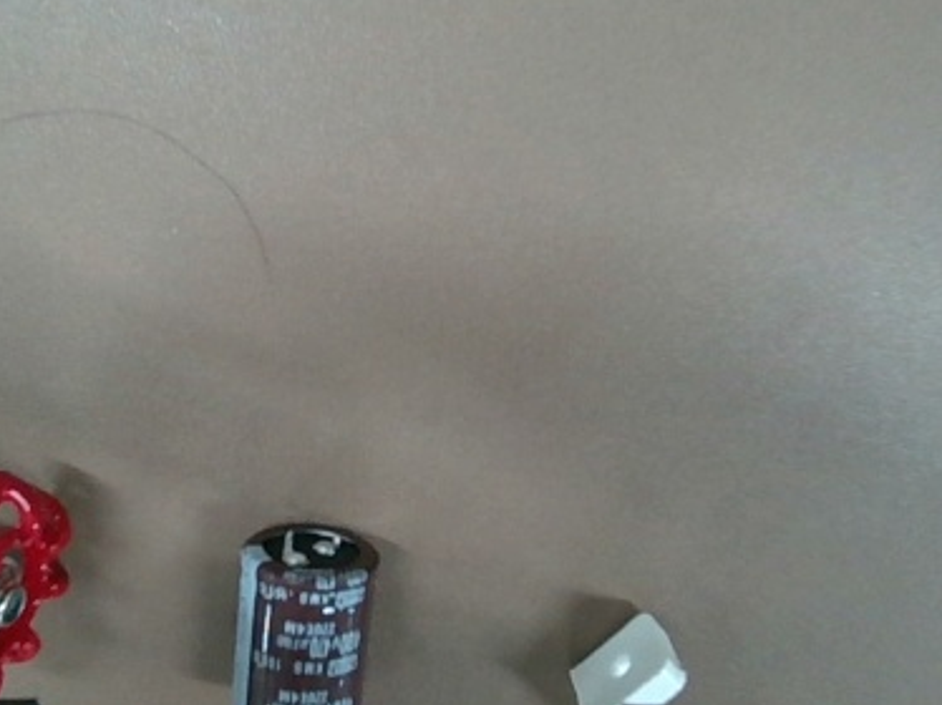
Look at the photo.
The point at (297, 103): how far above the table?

About 0.0 cm

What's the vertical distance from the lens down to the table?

About 21.6 cm

